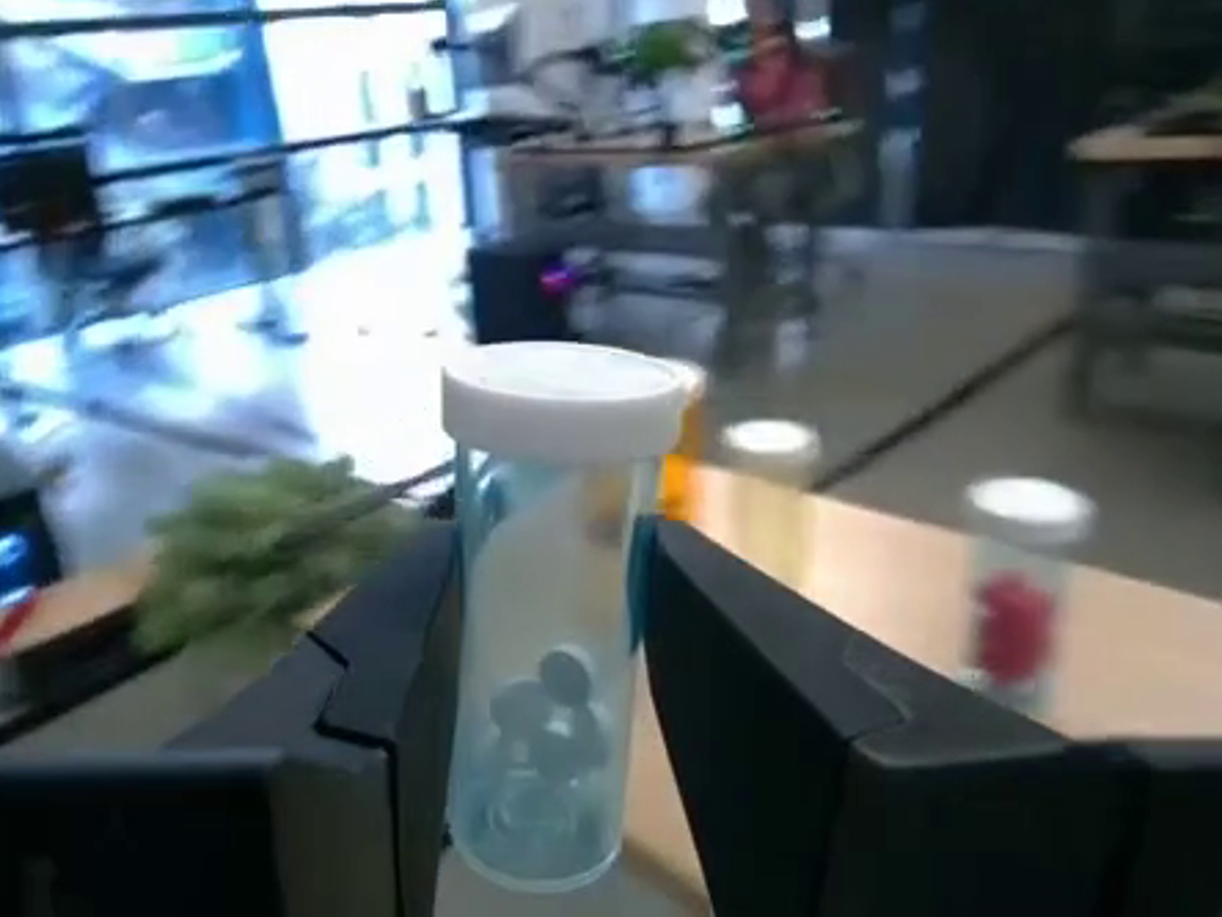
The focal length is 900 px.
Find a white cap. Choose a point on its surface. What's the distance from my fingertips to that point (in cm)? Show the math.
Where the fingertips would meet: at (572, 572), depth ≈ 10.9 cm
White cap: at (549, 403), depth ≈ 9.1 cm
Ahead = object depth - fingertip depth = 9.1 - 10.9 = -1.8 cm
Right of the fingertips ≈ -0.4 cm
Down from the fingertips ≈ -2.0 cm
Total distance = √(ahead² + right² + down²) = √((-1.8)² + (-0.4)² + (-2.0)²) = 2.7 cm
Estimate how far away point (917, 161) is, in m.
4.16
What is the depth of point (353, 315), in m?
4.44
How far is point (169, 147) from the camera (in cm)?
410.7
